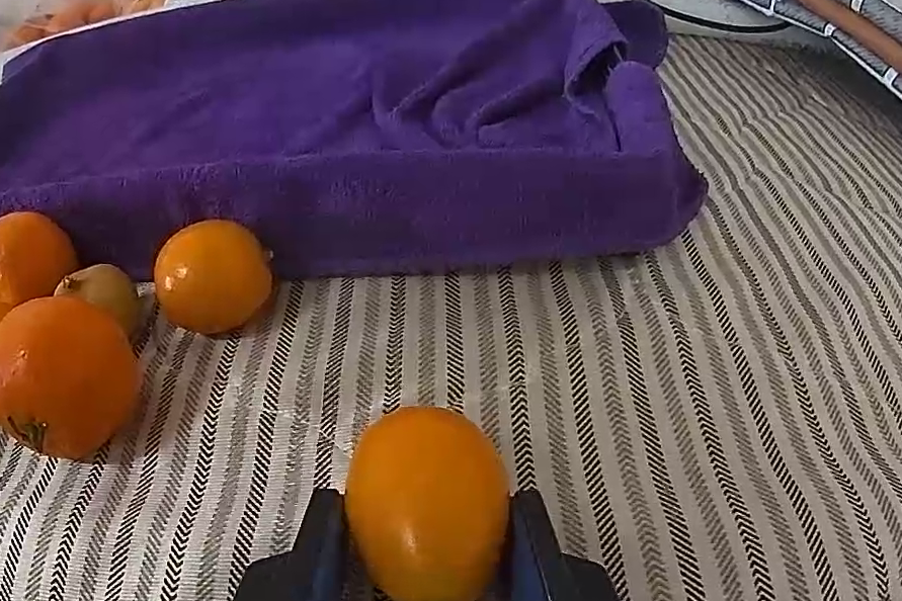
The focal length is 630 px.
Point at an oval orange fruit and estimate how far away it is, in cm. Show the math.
Position in the image: (427, 490)
Endpoints: (346, 512), (507, 512)
Size in pixels = 507 - 346 = 161 px
Actual size ≈ 2.9 cm
Distance from the camera = focal length * actual size / size in pixels = 630 * 2.9 / 161 = 11.3 cm
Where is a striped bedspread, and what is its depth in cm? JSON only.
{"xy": [844, 421], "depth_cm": 14.1}
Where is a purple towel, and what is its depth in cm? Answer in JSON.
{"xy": [444, 124], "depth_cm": 23.2}
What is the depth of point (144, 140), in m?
0.260
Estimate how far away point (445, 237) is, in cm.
17.6
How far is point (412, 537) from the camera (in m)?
0.101
